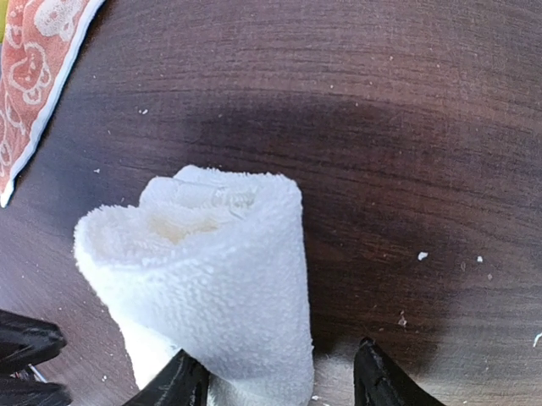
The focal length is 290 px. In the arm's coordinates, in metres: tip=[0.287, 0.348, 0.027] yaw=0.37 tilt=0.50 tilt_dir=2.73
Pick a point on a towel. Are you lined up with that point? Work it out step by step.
Towel: pixel (196, 270)
Going straight down, the gripper lands at: (279, 355)
Offset right in the picture ≈ -0.002 m
Offset up in the picture ≈ 0.044 m
Picture right, in the arm's axes = (cos(yaw), sin(yaw)) = (cos(0.37), sin(0.37)) = (0.932, 0.362)
Picture up, in the arm's axes = (-sin(yaw), cos(yaw)) = (-0.362, 0.932)
Move = offset right * picture right + offset up * picture up = -0.002 * (0.932, 0.362) + 0.044 * (-0.362, 0.932) = (-0.018, 0.040) m
New position = tip + move = (0.287, 0.348) + (-0.018, 0.040) = (0.269, 0.388) m
Length of the move = sqrt((-0.018)^2 + 0.040^2) = 0.044 m
Lined up (within 0.02 m)? 0.044 >= 0.02, so no
